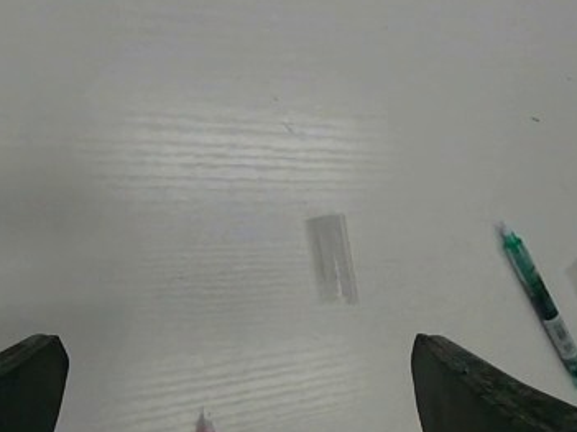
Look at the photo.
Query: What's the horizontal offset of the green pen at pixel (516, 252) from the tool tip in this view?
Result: Should be 142 mm right.
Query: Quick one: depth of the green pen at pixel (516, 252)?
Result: Around 340 mm.
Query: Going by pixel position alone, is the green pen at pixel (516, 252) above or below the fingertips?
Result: The green pen at pixel (516, 252) appears above the fingertips in the photo.
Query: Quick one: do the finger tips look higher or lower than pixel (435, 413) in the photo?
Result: The finger tips are higher in the photo.
